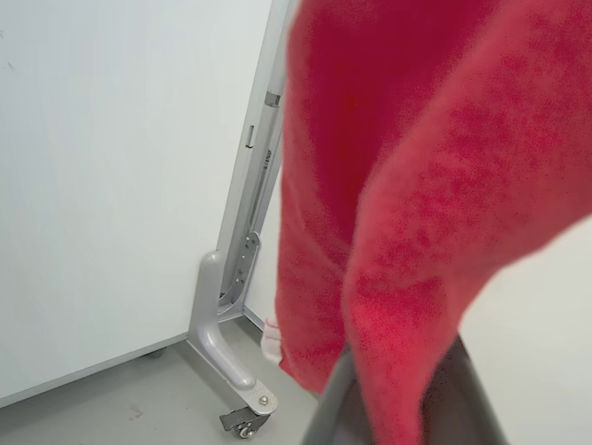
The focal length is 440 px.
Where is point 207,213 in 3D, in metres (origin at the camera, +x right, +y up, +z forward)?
(-0.128, 0.013, 0.689)

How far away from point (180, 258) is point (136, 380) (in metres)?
0.256

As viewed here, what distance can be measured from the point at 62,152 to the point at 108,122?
0.055 m

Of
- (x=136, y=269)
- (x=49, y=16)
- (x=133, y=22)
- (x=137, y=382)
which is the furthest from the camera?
(x=137, y=382)

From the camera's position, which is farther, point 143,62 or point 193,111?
point 193,111

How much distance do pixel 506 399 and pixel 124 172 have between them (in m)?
0.577

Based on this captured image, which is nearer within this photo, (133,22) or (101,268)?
(133,22)

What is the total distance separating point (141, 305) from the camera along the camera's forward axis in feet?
2.283

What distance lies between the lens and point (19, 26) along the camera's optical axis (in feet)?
1.409

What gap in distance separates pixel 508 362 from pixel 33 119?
24.16 inches

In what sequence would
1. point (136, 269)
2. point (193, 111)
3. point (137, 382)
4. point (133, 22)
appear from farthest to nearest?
point (137, 382) → point (136, 269) → point (193, 111) → point (133, 22)

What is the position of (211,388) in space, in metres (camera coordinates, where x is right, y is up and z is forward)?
(-0.150, -0.301, 0.814)

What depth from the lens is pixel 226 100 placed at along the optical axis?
609 millimetres

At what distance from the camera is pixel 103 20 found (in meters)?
0.469

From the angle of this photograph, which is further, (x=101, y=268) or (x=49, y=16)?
(x=101, y=268)

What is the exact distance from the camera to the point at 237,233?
83.4 centimetres

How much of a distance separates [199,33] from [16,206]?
270 mm

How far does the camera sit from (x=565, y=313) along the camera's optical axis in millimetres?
481

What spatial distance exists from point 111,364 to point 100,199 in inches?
11.52

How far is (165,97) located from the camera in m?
0.553

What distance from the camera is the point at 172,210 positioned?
64.6 centimetres

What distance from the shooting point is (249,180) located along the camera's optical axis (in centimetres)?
77.2

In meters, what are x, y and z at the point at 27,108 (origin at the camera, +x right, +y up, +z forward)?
(-0.251, 0.108, 0.469)
